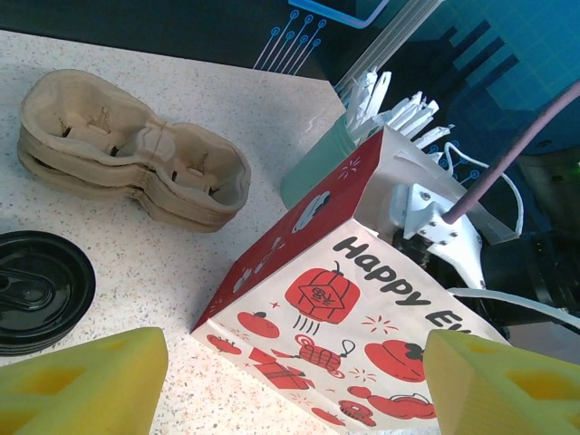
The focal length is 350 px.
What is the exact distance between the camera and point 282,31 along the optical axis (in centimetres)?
63.5

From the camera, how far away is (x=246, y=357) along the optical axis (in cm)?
35.1

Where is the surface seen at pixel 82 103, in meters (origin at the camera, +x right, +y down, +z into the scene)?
(-0.206, -0.113, 0.348)

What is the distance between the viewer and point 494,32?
63.9cm

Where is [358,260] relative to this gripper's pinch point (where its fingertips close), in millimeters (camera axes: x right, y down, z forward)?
(38, -9, 111)

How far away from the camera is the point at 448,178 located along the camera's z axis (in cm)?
27.3

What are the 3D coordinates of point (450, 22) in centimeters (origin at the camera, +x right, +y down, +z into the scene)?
(31.7, -38.4, 68.8)

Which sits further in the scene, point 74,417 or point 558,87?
point 558,87

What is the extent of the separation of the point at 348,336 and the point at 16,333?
0.239m

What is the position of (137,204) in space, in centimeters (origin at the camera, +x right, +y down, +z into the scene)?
(-17.7, -1.5, 40.8)

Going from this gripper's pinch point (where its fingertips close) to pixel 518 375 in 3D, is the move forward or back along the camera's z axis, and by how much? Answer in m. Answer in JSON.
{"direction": "back", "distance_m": 0.026}

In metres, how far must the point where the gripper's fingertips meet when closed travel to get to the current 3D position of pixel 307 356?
0.223

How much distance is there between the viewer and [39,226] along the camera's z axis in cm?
33.9

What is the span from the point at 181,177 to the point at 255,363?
21.7 cm

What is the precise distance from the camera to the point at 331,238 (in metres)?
0.200

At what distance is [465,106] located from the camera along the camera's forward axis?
694mm

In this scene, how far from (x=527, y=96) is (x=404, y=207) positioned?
56.5 centimetres

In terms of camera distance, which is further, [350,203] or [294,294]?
[294,294]

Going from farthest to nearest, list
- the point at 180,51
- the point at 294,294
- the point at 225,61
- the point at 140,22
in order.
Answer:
the point at 225,61
the point at 180,51
the point at 140,22
the point at 294,294

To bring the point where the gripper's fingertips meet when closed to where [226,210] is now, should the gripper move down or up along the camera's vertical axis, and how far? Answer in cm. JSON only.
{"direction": "up", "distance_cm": 4.1}

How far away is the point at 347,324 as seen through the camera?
24.8 centimetres

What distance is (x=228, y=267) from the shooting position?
433 millimetres

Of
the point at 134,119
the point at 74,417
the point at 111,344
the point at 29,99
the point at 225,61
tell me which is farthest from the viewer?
the point at 225,61

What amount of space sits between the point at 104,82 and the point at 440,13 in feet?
2.166

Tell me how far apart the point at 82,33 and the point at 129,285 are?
1.177 ft

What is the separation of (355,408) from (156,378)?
30.1 centimetres

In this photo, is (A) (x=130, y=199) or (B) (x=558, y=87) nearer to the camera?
(A) (x=130, y=199)
